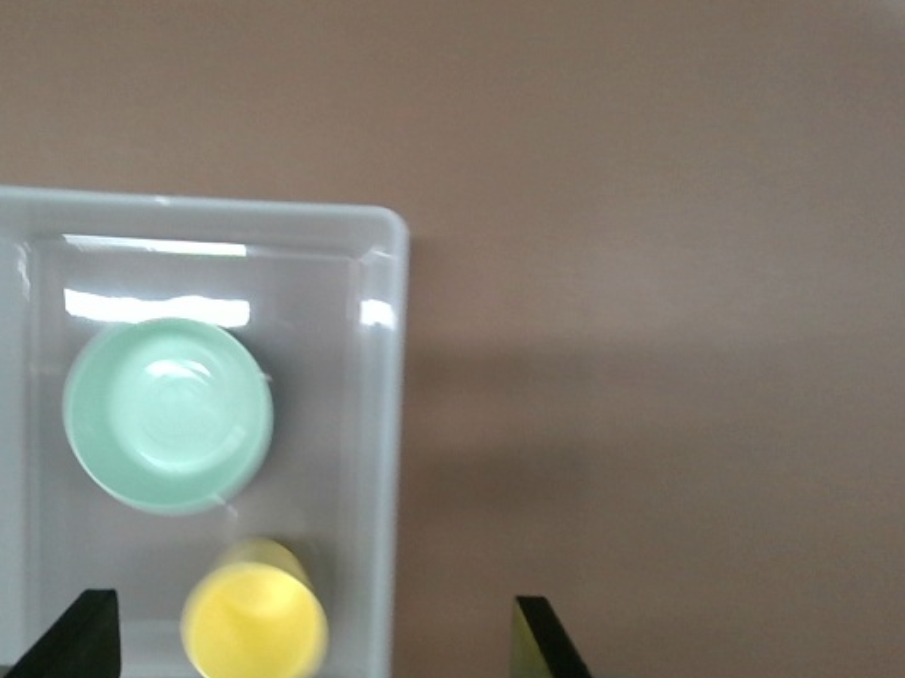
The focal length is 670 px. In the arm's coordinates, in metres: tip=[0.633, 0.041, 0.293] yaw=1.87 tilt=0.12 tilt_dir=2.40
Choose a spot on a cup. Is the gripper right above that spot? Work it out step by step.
Cup: at (253, 618)
Where the gripper would land: (303, 459)
Error right in the image ≈ -0.034 m
Error up in the image ≈ -0.098 m
Image right, in the arm's axes = (cos(yaw), sin(yaw)) = (cos(1.87), sin(1.87)) = (-0.295, 0.956)
Image up, in the arm's axes = (-sin(yaw), cos(yaw)) = (-0.956, -0.295)
Move = error right × image right + error up × image up = -0.034 × (-0.295, 0.956) + (-0.098) × (-0.956, -0.295) = (0.104, -0.004) m
Target = tip + move = (0.633, 0.041) + (0.104, -0.004) = (0.737, 0.037) m
Distance to move = √(0.104² + (-0.004)²) = 0.104 m
Lined up (within 0.02 m)? 0.104 ≥ 0.02, so no
